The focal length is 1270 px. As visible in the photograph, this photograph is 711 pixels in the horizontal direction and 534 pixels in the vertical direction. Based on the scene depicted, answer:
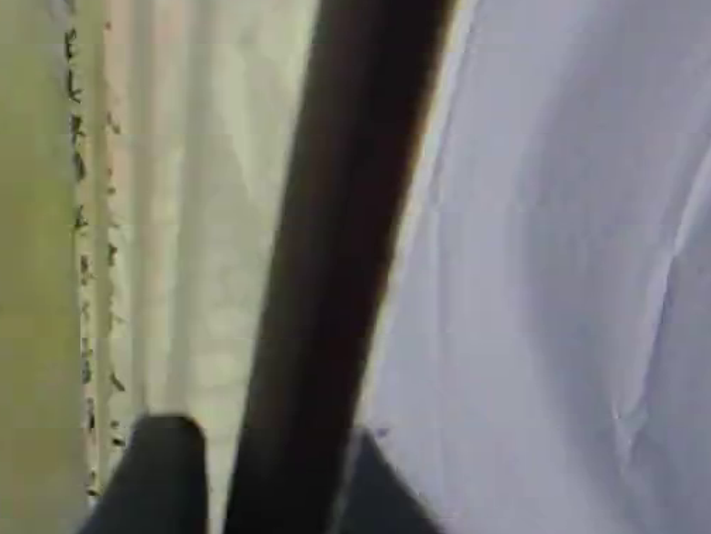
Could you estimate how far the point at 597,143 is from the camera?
4.603 ft

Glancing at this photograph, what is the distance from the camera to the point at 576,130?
139.4 centimetres

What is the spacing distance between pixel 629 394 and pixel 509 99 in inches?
18.91

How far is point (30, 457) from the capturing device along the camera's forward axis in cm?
39.7

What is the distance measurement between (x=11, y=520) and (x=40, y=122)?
0.130 m

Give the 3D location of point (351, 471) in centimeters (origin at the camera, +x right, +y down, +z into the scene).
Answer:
(0.0, 1.6, 10.4)

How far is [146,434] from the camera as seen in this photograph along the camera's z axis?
0.113 metres

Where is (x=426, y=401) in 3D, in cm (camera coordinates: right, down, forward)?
(9.0, 17.3, 166.3)

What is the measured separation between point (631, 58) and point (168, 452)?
1.285 m

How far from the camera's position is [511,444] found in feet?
5.660

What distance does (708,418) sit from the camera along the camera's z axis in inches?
66.42

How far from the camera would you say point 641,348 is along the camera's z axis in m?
1.605

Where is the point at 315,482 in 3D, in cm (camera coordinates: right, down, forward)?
(-0.3, 1.6, 9.5)

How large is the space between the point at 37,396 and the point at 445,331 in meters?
1.216

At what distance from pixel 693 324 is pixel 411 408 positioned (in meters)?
0.364

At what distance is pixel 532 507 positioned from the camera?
181.6 centimetres

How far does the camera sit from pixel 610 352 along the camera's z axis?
5.288 ft
